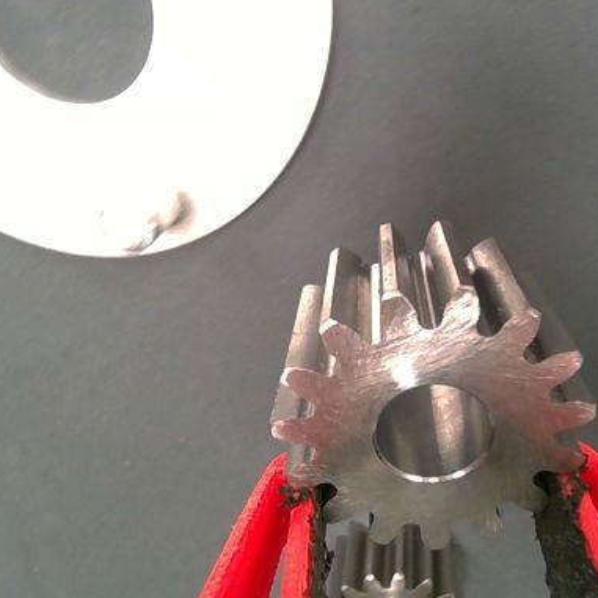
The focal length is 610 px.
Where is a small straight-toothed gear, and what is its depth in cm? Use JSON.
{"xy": [383, 369], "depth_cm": 7.3}
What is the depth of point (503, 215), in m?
0.172
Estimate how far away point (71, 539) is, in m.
0.242
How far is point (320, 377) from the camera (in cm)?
7.3
